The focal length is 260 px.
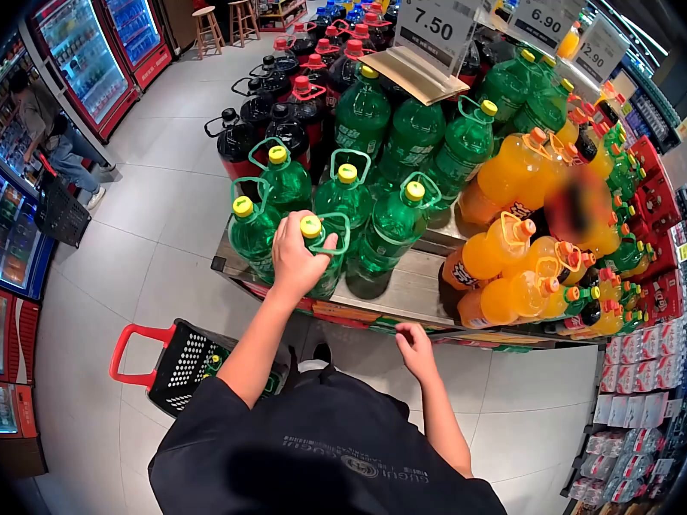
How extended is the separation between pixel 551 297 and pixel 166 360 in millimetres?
1231

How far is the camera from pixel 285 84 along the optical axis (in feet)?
1.882

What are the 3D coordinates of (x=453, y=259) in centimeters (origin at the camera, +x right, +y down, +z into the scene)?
(27.0, 0.6, 60.8)

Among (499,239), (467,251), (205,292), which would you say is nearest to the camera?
(499,239)

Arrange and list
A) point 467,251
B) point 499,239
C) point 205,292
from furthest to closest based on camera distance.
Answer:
point 205,292, point 467,251, point 499,239

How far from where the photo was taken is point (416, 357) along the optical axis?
1.556 ft

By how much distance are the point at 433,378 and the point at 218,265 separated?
0.587m

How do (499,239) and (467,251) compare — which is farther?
(467,251)

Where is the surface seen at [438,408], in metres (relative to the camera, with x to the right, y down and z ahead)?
(0.181, 0.291, 0.421)

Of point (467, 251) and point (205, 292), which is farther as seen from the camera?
point (205, 292)

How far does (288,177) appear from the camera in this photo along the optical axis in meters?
0.479

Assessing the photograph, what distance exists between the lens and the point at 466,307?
0.631 m

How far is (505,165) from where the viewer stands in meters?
0.432

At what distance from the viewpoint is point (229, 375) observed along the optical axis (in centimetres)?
36.1

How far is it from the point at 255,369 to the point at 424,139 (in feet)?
1.645

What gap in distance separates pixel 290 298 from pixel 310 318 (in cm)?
109.2

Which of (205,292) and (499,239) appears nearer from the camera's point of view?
(499,239)

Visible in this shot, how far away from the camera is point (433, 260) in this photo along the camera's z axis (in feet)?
2.349

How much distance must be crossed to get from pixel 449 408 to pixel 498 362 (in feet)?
4.581

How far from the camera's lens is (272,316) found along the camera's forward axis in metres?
0.365

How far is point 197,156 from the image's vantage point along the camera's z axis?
162.5 cm

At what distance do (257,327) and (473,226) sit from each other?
23.02 inches

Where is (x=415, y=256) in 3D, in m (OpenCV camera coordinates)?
(0.199, -0.001, 0.714)
